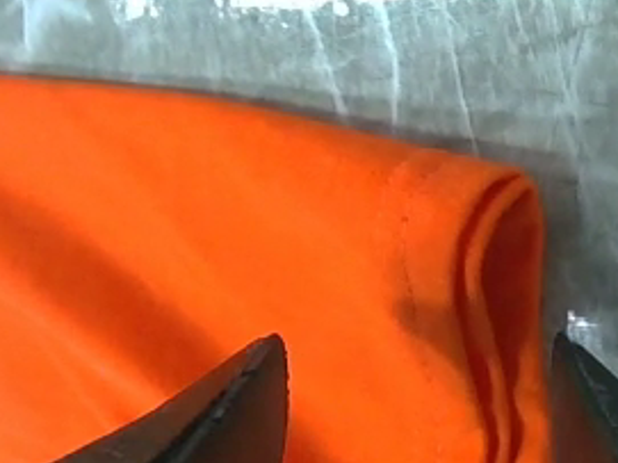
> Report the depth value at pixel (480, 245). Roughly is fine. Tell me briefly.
Looks like 14 centimeters.
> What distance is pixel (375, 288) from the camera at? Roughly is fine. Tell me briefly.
It's 16 centimeters away.
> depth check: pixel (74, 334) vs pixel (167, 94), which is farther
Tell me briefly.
Pixel (74, 334), I'd say.
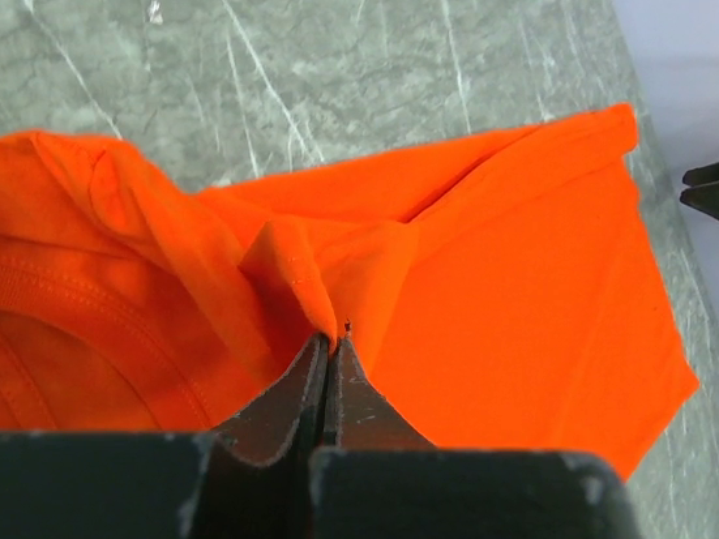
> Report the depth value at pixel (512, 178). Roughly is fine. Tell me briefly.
Looks like 42 centimeters.
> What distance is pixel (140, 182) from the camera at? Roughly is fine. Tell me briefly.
It's 21 centimeters away.
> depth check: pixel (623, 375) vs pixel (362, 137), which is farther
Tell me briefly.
Pixel (623, 375), I'd say.
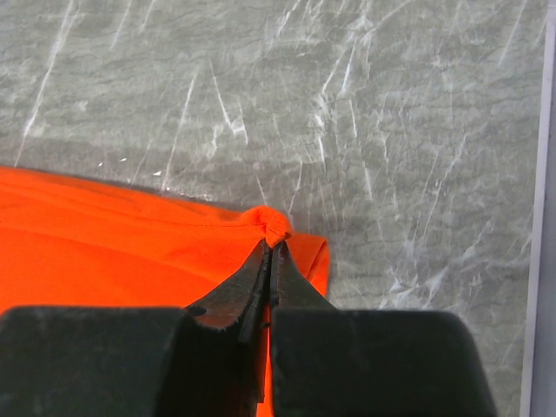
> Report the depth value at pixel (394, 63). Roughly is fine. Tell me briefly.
Looks like 24 centimeters.
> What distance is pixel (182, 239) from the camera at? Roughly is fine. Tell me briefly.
It's 23 centimeters away.
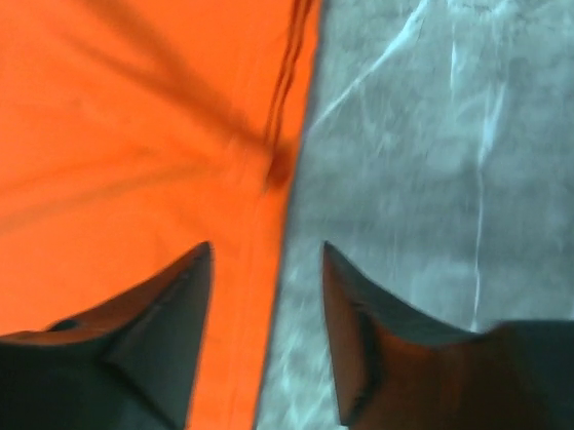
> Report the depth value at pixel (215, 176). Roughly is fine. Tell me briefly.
Looks like 18 centimeters.
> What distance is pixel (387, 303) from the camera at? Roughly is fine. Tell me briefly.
It's 9 centimeters away.
